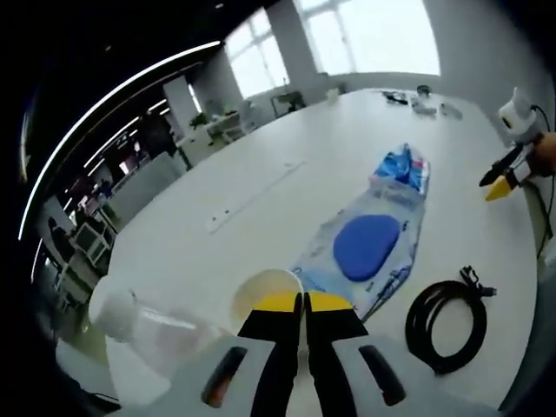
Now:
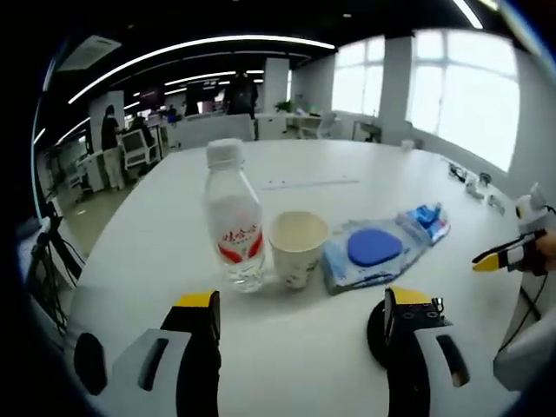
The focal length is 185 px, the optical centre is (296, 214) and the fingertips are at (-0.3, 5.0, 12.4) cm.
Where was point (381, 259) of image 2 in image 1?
[384, 255]
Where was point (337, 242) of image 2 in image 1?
[324, 265]
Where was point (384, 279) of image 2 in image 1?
[399, 280]
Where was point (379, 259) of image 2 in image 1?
[381, 257]
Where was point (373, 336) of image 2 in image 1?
[420, 353]
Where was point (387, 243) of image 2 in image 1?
[380, 229]
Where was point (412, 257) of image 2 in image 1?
[414, 231]
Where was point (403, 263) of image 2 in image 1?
[409, 245]
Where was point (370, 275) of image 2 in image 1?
[383, 287]
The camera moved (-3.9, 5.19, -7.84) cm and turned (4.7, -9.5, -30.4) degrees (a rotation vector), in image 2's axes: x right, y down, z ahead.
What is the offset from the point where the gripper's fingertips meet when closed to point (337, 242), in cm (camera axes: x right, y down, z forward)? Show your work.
Match in image 1: (324, 265)
Lens distortion: small
Corrected for the turn = (324, 265) rotated by (-4.7, 9.5, 30.4) degrees = (320, 299)
Shift in y = 299 − 242 = 57 px
Pixels from centre = 299 − 214 = 85 px
Depth = (focal length × move down − pixels from centre × move ahead) / shift = (185 × 5.19 − 85 × (-7.84)) / 57 = (960.15 − (-666.4)) / 57 = 1626.55 / 57 = 28.5 cm
Right of the camera ≈ 6.5 cm
Down from the camera ≈ 4.6 cm
From the fingertips = (right, down, depth) − fingertips = (6.5, 4.6, 28.5) − (-0.3, 5.0, 12.4) = (6.8, -0.4, 16.1) cm
Would the fingertips close on that exact spot? no
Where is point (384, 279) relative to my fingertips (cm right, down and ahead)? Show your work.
Match in image 1: (399, 280)
Lens distortion: too large to triangulate
Estimated depth ≈ 22.9 cm
Right of the camera ≈ 12.4 cm
Down from the camera ≈ 9.2 cm
From the fingertips = (right, down, depth) − fingertips = (12.4, 9.2, 22.9) − (-0.3, 5.0, 12.4) = (12.7, 4.2, 10.5) cm
Would the fingertips close on that exact spot? no
